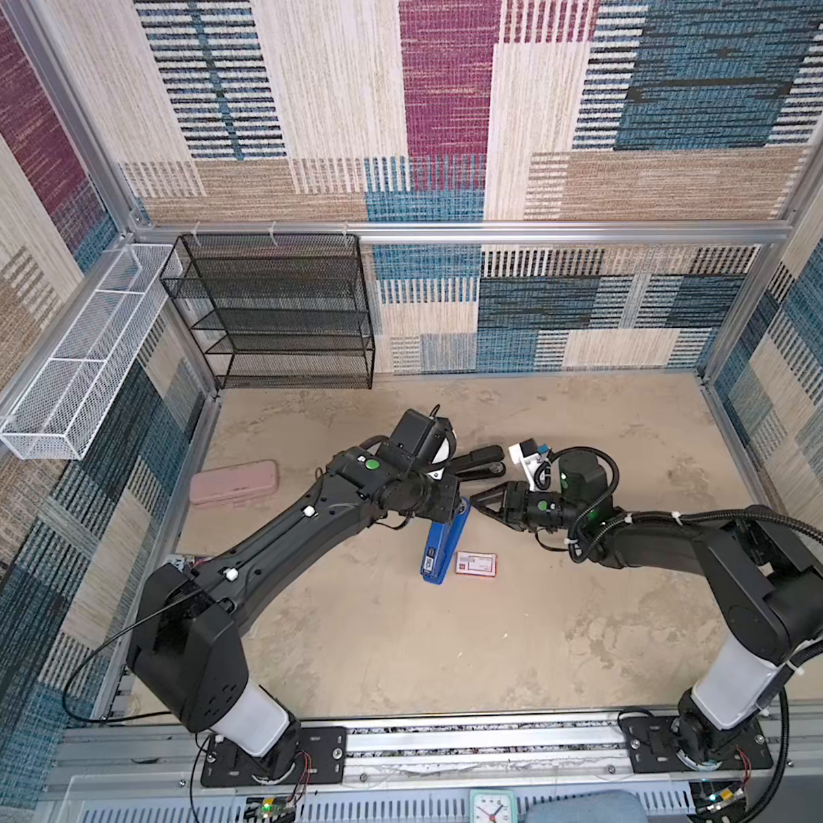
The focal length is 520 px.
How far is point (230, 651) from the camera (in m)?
0.44
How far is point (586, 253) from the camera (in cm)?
105.2
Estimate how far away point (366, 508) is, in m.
0.56
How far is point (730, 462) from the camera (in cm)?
109.1
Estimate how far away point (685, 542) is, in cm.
57.3
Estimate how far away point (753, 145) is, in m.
0.89
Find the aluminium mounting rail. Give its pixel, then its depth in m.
(74, 754), 0.764 m
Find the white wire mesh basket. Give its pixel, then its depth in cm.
(56, 419), 70.8 cm
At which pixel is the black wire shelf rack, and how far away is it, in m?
(267, 311), 1.131 m
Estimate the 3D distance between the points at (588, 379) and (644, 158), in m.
0.49
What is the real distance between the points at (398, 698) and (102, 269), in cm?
84.4
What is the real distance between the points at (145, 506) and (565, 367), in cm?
96.6
